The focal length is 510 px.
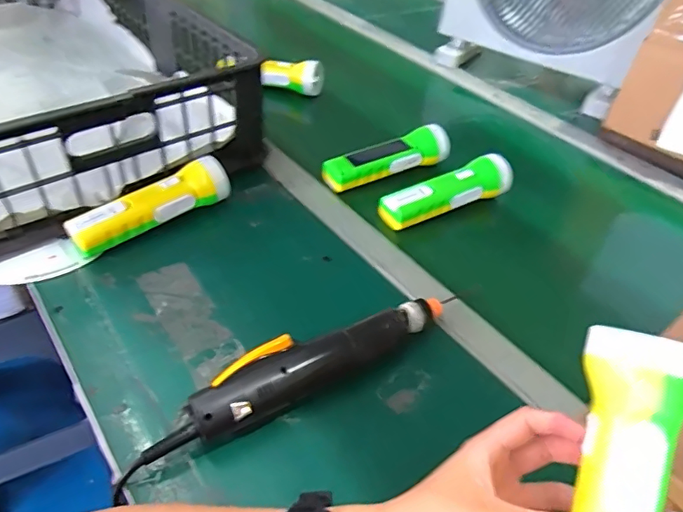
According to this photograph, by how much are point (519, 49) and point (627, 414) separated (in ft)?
3.106

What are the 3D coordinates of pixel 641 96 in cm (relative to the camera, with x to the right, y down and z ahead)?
(43.9, -23.3, 75.3)

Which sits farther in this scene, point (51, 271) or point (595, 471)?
point (51, 271)

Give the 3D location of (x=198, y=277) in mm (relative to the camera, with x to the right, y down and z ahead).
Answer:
(-145, 22, 523)

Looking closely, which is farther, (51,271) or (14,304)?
(14,304)

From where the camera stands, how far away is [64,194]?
1.883 feet

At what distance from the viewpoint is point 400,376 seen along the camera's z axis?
17.93 inches

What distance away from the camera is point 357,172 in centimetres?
64.9

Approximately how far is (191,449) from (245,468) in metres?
0.044

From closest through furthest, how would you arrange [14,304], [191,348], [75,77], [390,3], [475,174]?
[191,348], [475,174], [14,304], [75,77], [390,3]

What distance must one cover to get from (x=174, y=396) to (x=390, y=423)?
0.181m

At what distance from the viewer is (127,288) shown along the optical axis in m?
0.508

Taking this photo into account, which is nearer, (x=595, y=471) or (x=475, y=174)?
(x=595, y=471)

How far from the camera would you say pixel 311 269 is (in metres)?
0.555

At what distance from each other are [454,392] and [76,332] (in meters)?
0.339

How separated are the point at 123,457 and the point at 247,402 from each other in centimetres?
10.1

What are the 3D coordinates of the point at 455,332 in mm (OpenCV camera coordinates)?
(112, 75, 507)

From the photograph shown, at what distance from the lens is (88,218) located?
528mm

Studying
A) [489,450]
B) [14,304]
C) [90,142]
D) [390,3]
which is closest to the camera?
[489,450]

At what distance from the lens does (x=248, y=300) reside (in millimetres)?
509

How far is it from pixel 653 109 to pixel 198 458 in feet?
2.491

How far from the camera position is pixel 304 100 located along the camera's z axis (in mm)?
889

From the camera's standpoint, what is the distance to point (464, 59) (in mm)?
1001
